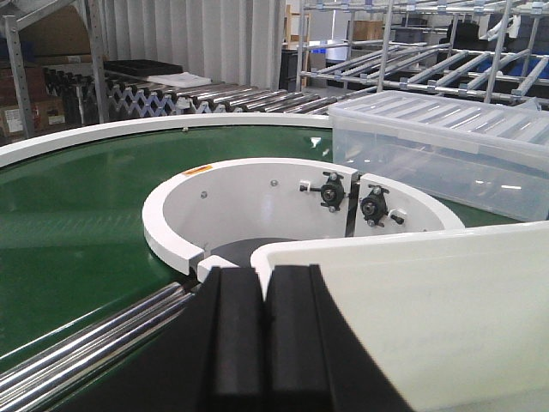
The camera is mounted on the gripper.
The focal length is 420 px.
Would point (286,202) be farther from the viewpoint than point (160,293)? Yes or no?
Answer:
Yes
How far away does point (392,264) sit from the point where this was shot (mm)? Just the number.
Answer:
391
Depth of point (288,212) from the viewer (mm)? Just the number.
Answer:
1165
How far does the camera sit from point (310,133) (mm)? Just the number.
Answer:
1546
